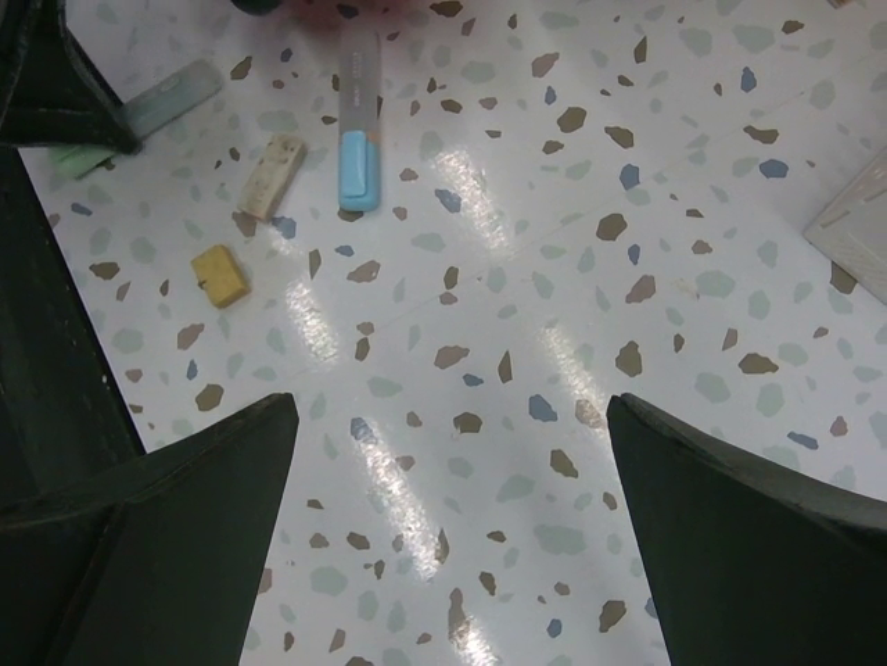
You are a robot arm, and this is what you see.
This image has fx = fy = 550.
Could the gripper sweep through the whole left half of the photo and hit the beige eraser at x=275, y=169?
yes
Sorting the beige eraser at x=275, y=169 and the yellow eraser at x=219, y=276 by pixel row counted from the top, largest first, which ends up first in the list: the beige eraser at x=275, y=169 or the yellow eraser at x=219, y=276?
the yellow eraser
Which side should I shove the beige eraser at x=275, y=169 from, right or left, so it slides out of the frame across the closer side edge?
right
